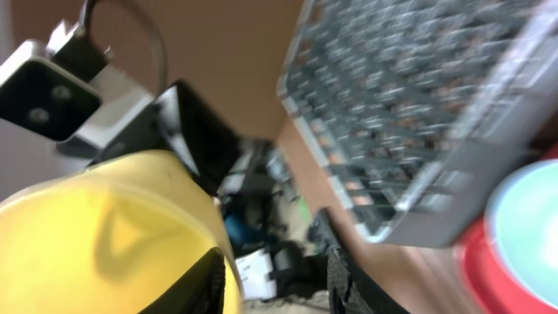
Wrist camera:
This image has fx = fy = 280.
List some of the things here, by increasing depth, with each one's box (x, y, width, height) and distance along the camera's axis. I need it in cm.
- light blue plate: [487, 160, 71, 149], 26.1 cm
- gray plastic crate: [278, 0, 280, 247], 41.3 cm

